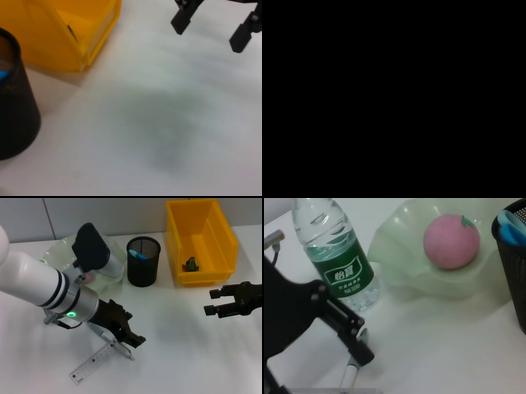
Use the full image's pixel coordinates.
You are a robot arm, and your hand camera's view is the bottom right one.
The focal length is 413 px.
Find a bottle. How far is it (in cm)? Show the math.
Location: (332, 258)
Edges: (304, 251), (352, 225)
Apparent span = √((352 - 304)² + (251 - 225)²) = 55 px
True span ≈ 5.8 cm
Distance = focal length × true span / apparent span = 413 × 5.8 / 55 = 43.6 cm
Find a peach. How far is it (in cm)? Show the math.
Location: (451, 241)
Edges: (423, 242), (480, 242)
Apparent span = 480 - 423 = 57 px
True span ≈ 6.4 cm
Distance = focal length × true span / apparent span = 413 × 6.4 / 57 = 46.4 cm
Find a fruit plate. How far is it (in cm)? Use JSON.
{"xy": [404, 247], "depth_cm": 51.8}
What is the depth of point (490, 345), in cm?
37.0
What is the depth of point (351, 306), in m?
0.48
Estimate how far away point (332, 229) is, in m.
0.43
